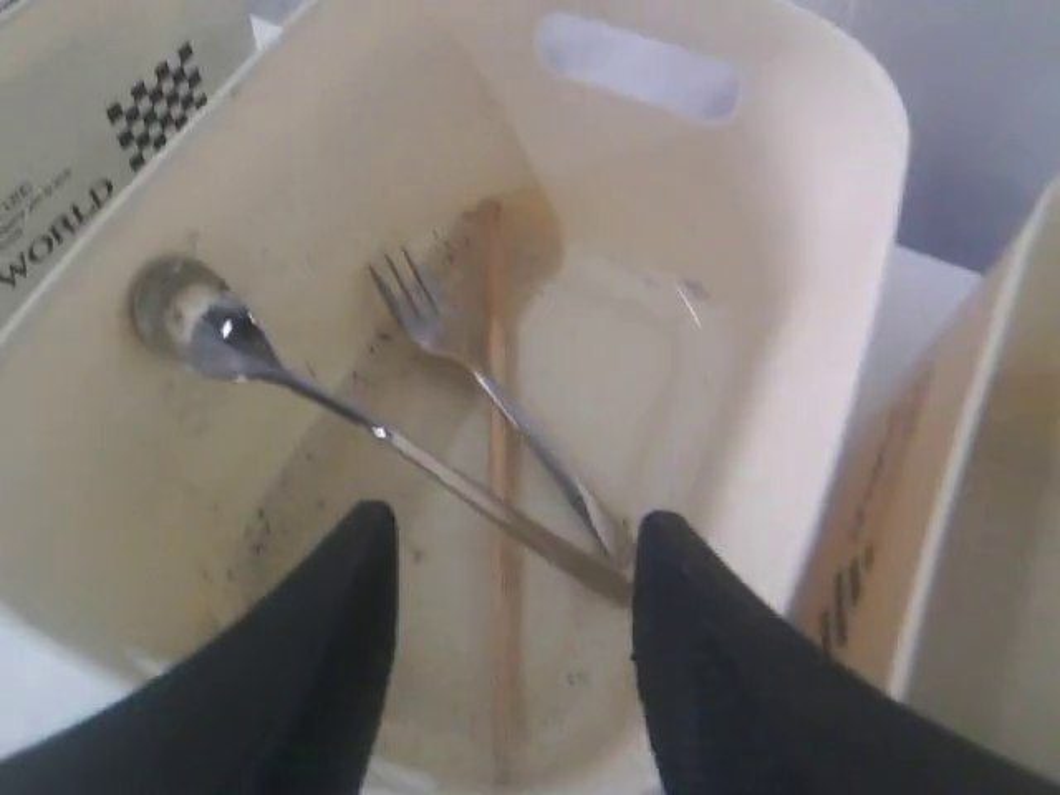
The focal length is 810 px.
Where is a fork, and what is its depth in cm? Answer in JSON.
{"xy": [428, 322], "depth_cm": 37.5}
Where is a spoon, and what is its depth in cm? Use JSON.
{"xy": [189, 318], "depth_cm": 24.3}
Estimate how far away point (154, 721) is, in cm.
7.0
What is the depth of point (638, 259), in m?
0.393
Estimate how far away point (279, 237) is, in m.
0.283
